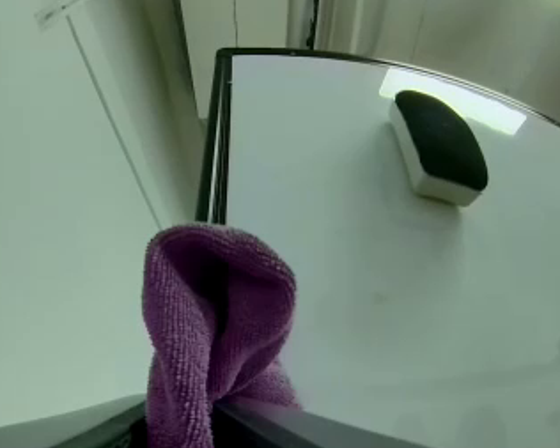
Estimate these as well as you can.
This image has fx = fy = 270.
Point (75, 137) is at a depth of six hundred twelve millimetres.
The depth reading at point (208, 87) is one thousand four hundred ninety-eight millimetres.
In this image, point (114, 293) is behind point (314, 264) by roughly six hundred forty-five millimetres.
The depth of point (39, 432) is thirty-nine millimetres.
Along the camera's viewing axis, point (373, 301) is one hundred fifty-two millimetres out.
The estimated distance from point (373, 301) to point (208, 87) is one thousand six hundred fifty-five millimetres.
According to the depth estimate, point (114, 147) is eight hundred fifty-five millimetres from the camera.
